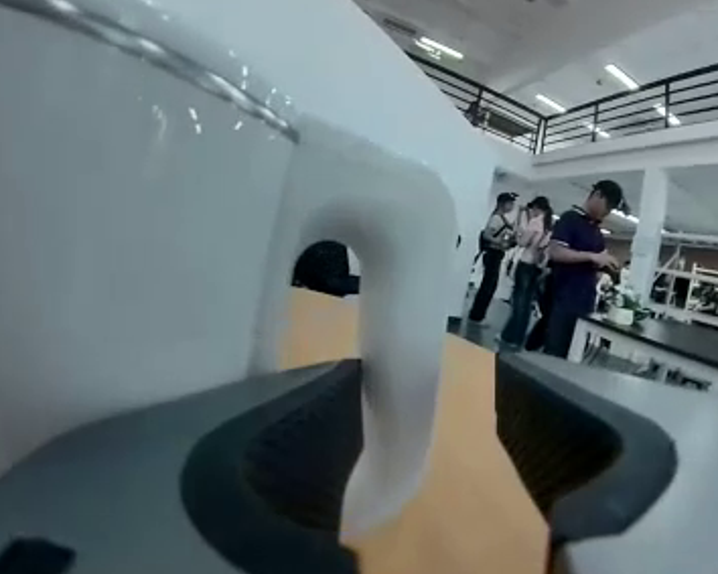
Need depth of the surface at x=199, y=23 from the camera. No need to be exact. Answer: The camera is 7 feet from the surface at x=199, y=23.
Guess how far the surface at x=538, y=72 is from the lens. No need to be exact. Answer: Looks like 16 feet.
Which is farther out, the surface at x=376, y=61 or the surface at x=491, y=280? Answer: The surface at x=491, y=280, it's more distant.
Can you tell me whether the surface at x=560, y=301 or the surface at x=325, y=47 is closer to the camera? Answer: The surface at x=560, y=301 sits closer.
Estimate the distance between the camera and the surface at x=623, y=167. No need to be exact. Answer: Somewhere near 10 feet.
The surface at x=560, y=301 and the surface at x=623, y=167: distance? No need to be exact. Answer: Looks like 11 feet.
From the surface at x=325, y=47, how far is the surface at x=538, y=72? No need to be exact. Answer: Just about 18 feet.
